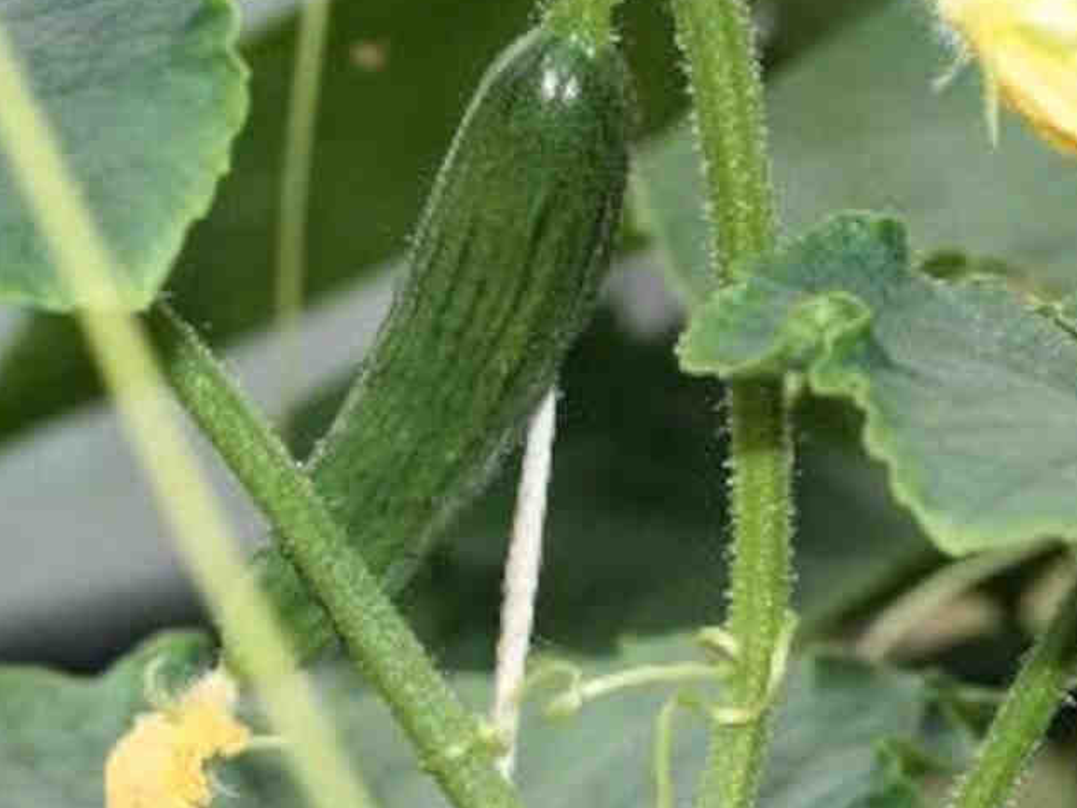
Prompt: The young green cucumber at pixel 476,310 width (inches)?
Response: 1.1 in

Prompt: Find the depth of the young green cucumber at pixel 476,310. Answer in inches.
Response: 37.5 in

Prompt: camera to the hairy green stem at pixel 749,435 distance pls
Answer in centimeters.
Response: 94.7 cm

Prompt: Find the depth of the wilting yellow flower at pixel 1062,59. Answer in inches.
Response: 35.8 in

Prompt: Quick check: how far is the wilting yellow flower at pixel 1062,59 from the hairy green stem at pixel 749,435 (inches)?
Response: 3.3 in

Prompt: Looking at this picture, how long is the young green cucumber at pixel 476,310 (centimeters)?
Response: 10.7 cm

